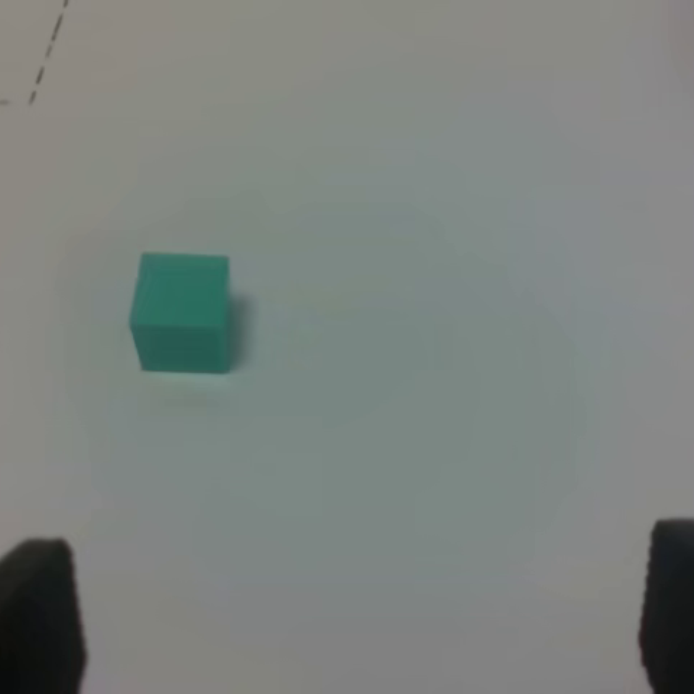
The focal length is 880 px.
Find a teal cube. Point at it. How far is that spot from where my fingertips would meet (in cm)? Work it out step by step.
Where the fingertips would meet: pixel (343, 567), depth ≈ 12.0 cm
Teal cube: pixel (182, 314), depth ≈ 37.6 cm
Forward = object depth − fingertip depth = 37.6 − 12.0 = 25.6 cm
Right of the fingertips ≈ -6.3 cm
Down from the fingertips ≈ -4.4 cm
Straight-line distance = √(forward² + right² + down²) = √(25.6² + (-6.3)² + (-4.4)²) = 26.7 cm
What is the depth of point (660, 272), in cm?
45.3
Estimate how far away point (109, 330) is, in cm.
41.6
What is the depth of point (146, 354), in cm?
39.3
